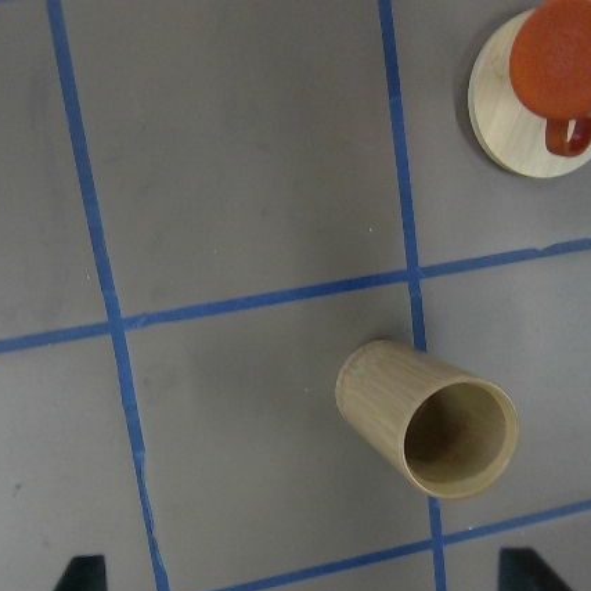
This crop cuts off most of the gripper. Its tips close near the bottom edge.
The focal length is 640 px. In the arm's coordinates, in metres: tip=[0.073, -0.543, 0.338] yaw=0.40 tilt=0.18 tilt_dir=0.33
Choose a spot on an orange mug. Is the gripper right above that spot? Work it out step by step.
Orange mug: at (590, 61)
Spot straight below the gripper: (189, 355)
Error right in the image: about 0.206 m
Error up in the image: about 0.174 m
Image right, in the arm's axes = (cos(yaw), sin(yaw)) = (cos(0.40), sin(0.40)) = (0.921, 0.389)
Image up, in the arm's axes = (-sin(yaw), cos(yaw)) = (-0.389, 0.921)
Move = error right * image right + error up * image up = 0.206 * (0.921, 0.389) + 0.174 * (-0.389, 0.921) = (0.122, 0.240) m
Target = tip + move = (0.073, -0.543) + (0.122, 0.240) = (0.195, -0.303) m
Distance to move = sqrt(0.122^2 + 0.240^2) = 0.269 m
Lined up (within 0.02 m)? 0.269 >= 0.02, so no
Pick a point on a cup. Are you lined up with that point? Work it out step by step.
Cup: at (439, 421)
Spot straight below the gripper: (189, 355)
Error right in the image: about 0.185 m
Error up in the image: about -0.055 m
Image right, in the arm's axes = (cos(yaw), sin(yaw)) = (cos(0.40), sin(0.40)) = (0.921, 0.389)
Image up, in the arm's axes = (-sin(yaw), cos(yaw)) = (-0.389, 0.921)
Move = error right * image right + error up * image up = 0.185 * (0.921, 0.389) + (-0.055) * (-0.389, 0.921) = (0.192, 0.021) m
Target = tip + move = (0.073, -0.543) + (0.192, 0.021) = (0.265, -0.522) m
Distance to move = sqrt(0.192^2 + 0.021^2) = 0.193 m
Lined up (within 0.02 m)? 0.193 >= 0.02, so no
